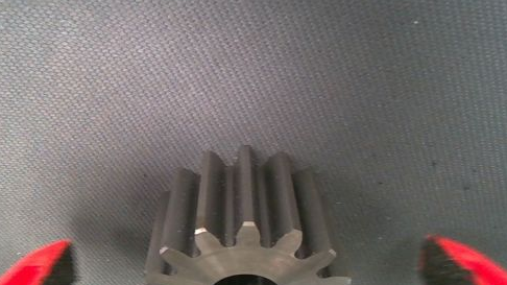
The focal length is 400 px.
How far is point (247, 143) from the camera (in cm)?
8.9
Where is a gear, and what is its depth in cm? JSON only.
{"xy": [242, 271], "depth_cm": 7.8}
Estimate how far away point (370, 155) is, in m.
0.089
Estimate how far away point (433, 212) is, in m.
0.098
